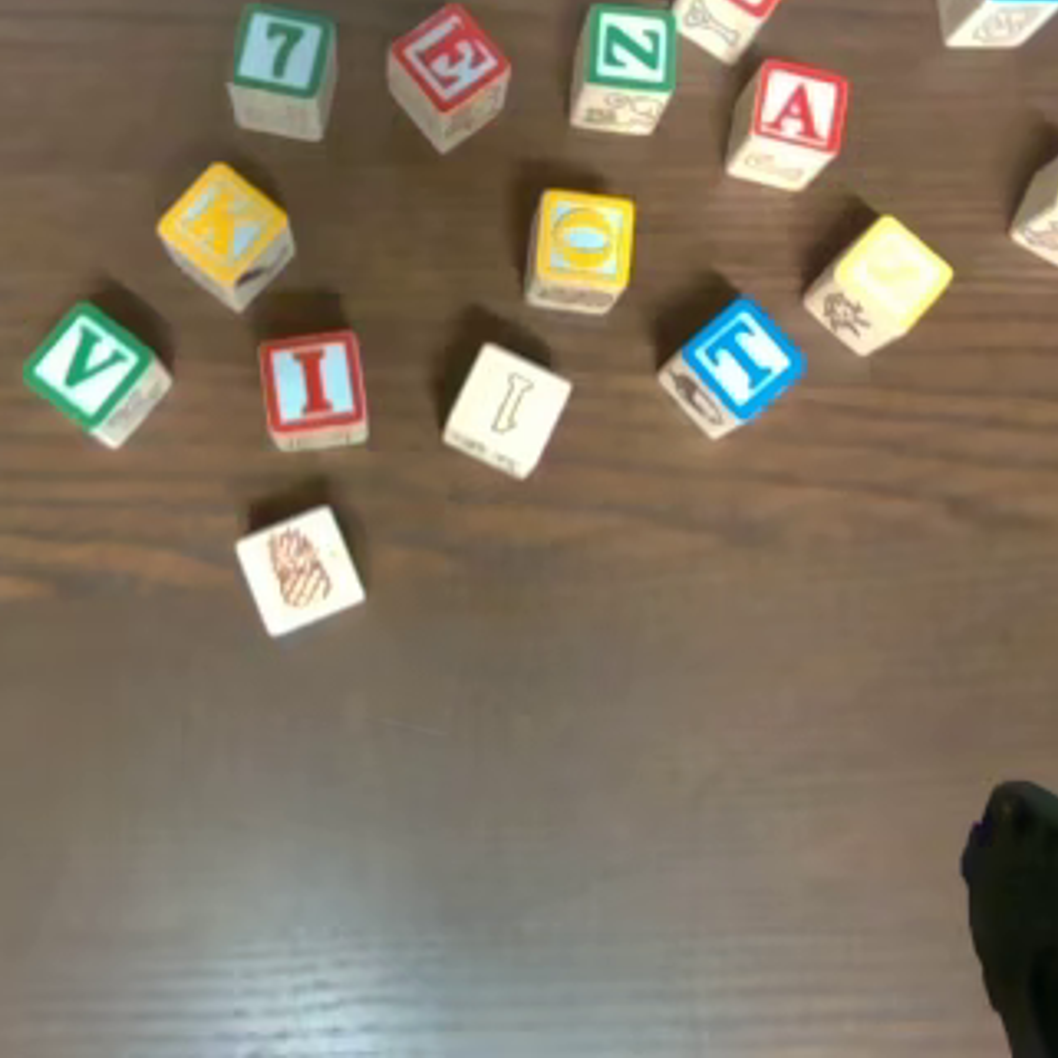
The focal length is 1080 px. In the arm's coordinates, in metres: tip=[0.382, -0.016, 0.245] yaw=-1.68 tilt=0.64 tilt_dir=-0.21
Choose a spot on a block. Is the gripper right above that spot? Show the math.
Block: pixel (229, 238)
Going straight down, the gripper lands at: (383, 713)
Gap right in the picture ~ -0.052 m
Gap up in the picture ~ 0.145 m
Picture right, in the arm's axes = (cos(yaw), sin(yaw)) = (cos(-1.68), sin(-1.68)) = (-0.109, -0.994)
Picture up, in the arm's axes = (-sin(yaw), cos(yaw)) = (0.994, -0.109)
Move = gap right * picture right + gap up * picture up = -0.052 * (-0.109, -0.994) + 0.145 * (0.994, -0.109) = (0.150, 0.036) m
Target = tip + move = (0.382, -0.016) + (0.150, 0.036) = (0.532, 0.020) m
Length of the move = sqrt(0.150**2 + 0.036**2) = 0.154 m
Lined up (within 0.02 m)? 0.154 >= 0.02, so no
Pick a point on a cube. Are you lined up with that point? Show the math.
Cube: pixel (515, 397)
Going straight down, the gripper lands at: (383, 713)
Gap right in the picture ~ 0.038 m
Gap up in the picture ~ 0.098 m
Picture right, in the arm's axes = (cos(yaw), sin(yaw)) = (cos(-1.68), sin(-1.68)) = (-0.109, -0.994)
Picture up, in the arm's axes = (-sin(yaw), cos(yaw)) = (0.994, -0.109)
Move = gap right * picture right + gap up * picture up = 0.038 * (-0.109, -0.994) + 0.098 * (0.994, -0.109) = (0.093, -0.048) m
Target = tip + move = (0.382, -0.016) + (0.093, -0.048) = (0.475, -0.064) m
Length of the move = sqrt(0.093**2 + (-0.048)**2) = 0.105 m
Lined up (within 0.02 m)? 0.105 >= 0.02, so no
